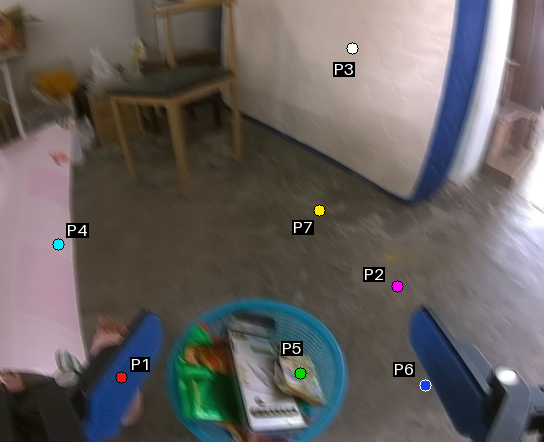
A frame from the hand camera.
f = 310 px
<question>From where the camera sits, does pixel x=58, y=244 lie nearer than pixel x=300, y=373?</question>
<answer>Yes</answer>
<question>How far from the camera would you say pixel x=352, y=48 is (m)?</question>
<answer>About 0.963 m</answer>
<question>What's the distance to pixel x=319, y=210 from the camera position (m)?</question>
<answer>About 1.033 m</answer>
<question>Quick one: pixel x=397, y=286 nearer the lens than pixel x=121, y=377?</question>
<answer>No</answer>
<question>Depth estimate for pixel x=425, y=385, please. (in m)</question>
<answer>About 0.538 m</answer>
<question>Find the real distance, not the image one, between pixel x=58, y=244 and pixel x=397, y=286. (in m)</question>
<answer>About 0.764 m</answer>
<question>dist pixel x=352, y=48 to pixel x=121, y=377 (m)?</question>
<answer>About 1.161 m</answer>
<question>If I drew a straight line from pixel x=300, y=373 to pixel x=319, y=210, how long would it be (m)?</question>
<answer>About 0.680 m</answer>
